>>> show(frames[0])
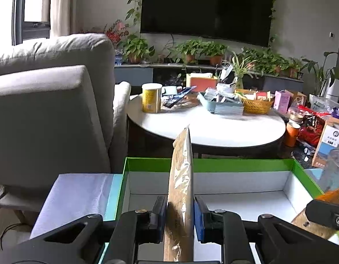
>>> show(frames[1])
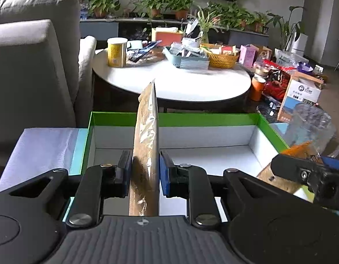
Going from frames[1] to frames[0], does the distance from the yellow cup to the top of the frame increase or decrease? increase
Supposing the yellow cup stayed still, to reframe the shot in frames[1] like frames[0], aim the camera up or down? up
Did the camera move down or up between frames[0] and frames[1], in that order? down
